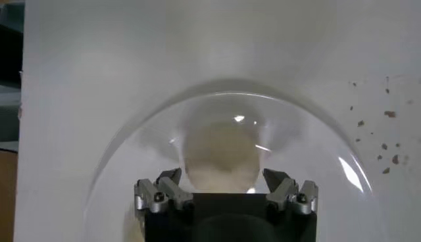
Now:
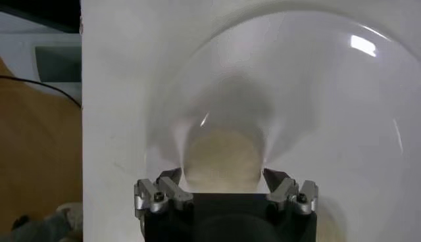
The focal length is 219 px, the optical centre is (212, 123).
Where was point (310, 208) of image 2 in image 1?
on the gripper
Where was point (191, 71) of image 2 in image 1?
[128, 151]
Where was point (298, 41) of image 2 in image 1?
[228, 116]
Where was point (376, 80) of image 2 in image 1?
[304, 147]
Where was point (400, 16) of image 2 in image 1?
[317, 87]
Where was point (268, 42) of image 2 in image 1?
[200, 119]
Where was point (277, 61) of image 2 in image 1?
[211, 135]
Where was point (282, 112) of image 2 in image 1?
[221, 182]
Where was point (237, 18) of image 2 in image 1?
[173, 96]
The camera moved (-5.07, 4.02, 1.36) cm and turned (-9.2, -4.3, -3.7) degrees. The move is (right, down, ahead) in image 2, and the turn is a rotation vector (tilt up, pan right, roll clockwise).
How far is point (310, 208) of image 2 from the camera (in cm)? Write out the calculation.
In image 1: it moves with the camera, so can't triangulate
Depth ≈ 14.9 cm
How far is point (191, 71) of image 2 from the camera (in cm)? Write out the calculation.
In image 1: (128, 151)
Lens distortion: small
Corrected for the turn = (128, 151) rotated by (9.2, 4.3, 3.7) degrees = (146, 111)
Parallax in x = 146 − 191 = -45 px
Pixels from centre = 146 − 212 = -66 px
Depth = (focal length × move right − pixels from centre × move ahead) ÷ parallax = (219 × (-5.07) − (-66) × 1.36) ÷ (-45) = (-1110.33 − (-89.76)) ÷ (-45) = -1020.57 ÷ (-45) = 22.7 cm
